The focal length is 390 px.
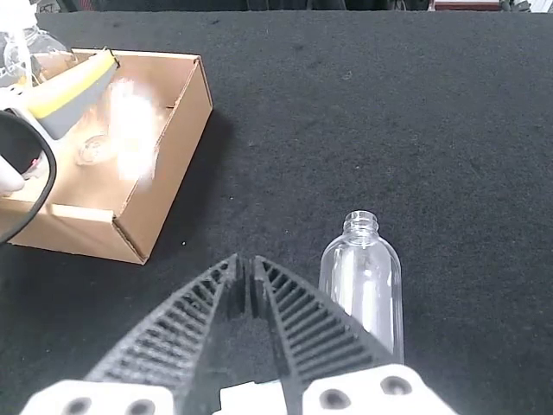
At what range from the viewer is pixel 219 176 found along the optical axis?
0.952 feet

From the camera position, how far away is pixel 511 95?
29.9 centimetres

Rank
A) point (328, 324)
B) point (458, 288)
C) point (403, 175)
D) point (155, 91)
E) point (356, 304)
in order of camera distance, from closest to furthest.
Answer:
1. point (328, 324)
2. point (356, 304)
3. point (458, 288)
4. point (403, 175)
5. point (155, 91)

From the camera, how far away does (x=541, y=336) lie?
0.658 ft

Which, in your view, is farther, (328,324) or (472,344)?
(472,344)

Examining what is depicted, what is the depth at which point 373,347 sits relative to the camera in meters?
0.09

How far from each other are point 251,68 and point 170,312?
29.4 centimetres

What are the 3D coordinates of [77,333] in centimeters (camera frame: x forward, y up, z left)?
(23.3, -7.7, 11.5)

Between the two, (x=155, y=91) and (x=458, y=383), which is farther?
(x=155, y=91)

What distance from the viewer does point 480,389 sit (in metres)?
0.19

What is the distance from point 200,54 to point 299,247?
23.1 cm

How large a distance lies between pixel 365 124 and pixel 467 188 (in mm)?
89

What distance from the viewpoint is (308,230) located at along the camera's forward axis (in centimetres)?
25.6

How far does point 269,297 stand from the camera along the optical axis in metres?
0.11

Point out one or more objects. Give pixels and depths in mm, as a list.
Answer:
- uncapped bottle [363,277]: 189 mm

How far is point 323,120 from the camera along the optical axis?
310 millimetres

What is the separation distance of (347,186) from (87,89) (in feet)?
0.59

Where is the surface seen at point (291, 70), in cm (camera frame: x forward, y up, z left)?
(34.9, 11.8, -1.8)
